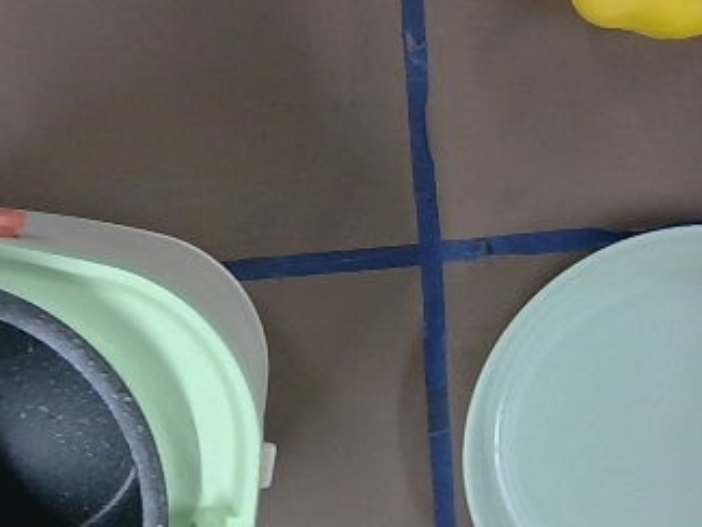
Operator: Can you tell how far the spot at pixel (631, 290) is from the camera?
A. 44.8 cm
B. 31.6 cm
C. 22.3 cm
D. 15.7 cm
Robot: A
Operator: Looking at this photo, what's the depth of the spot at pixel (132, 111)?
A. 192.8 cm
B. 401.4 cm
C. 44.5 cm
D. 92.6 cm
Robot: C
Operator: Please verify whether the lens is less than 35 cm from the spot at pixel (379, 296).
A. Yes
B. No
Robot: B
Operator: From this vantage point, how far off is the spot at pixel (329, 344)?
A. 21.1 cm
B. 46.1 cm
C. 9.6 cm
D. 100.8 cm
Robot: B
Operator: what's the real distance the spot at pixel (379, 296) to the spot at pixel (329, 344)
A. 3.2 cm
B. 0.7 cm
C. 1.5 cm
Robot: A
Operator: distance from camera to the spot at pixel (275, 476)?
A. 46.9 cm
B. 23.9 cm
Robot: A
